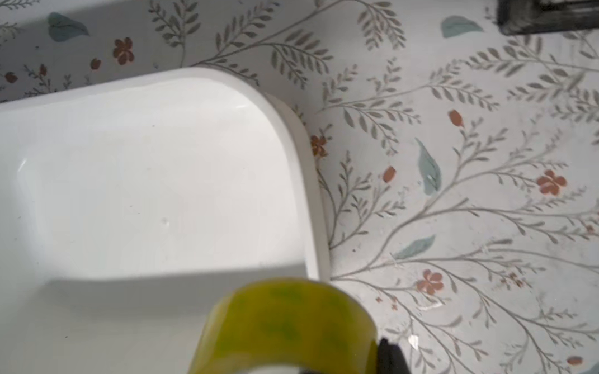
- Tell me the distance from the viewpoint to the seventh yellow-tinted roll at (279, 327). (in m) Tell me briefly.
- Approximately 0.086 metres.
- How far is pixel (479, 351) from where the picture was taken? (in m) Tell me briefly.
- 0.231 metres or so.
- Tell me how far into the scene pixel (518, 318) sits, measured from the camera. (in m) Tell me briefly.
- It's roughly 0.219 metres from the lens.
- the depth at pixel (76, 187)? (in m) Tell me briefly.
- It's 0.293 metres away.
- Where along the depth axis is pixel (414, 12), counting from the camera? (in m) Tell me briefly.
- Approximately 0.201 metres.
